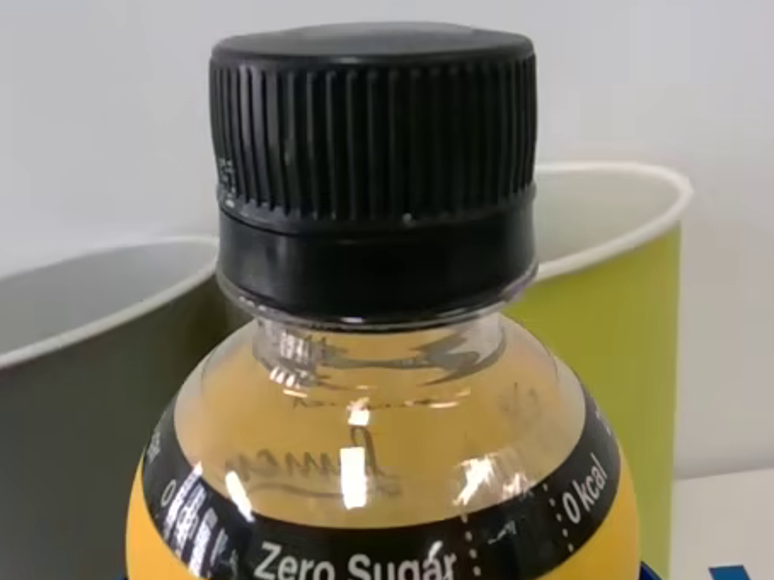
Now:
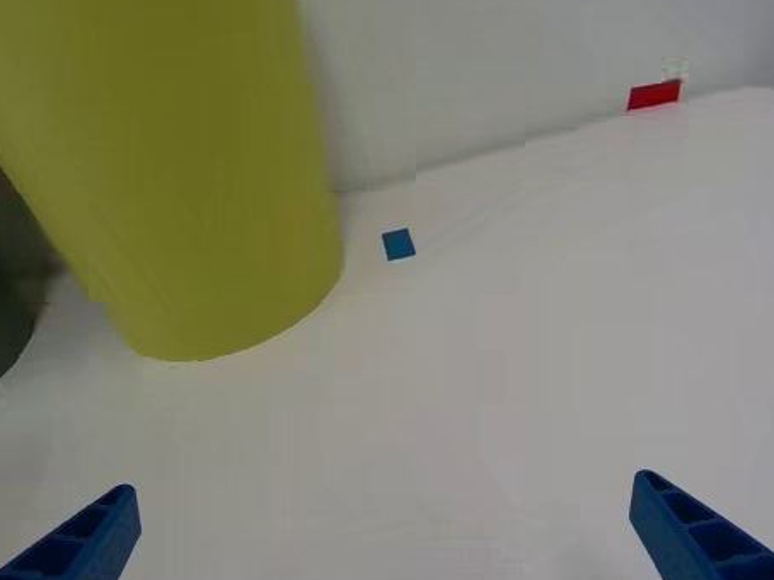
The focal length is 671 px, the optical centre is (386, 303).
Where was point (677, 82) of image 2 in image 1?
out of view
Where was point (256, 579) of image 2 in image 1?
out of view
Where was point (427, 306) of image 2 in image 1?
out of view
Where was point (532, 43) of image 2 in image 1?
out of view
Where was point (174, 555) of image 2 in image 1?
out of view
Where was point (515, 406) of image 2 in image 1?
out of view
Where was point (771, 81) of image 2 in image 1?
out of view
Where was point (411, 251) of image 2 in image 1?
out of view
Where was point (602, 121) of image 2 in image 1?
out of view
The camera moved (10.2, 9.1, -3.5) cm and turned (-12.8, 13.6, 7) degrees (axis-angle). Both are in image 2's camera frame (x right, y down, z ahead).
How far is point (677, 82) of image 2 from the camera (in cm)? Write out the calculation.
Match in image 1: out of view, so can't triangulate
Depth by eye ~ 53.9 cm
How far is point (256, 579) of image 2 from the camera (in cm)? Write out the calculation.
Match in image 1: out of view, so can't triangulate
Depth by eye ~ 26.4 cm
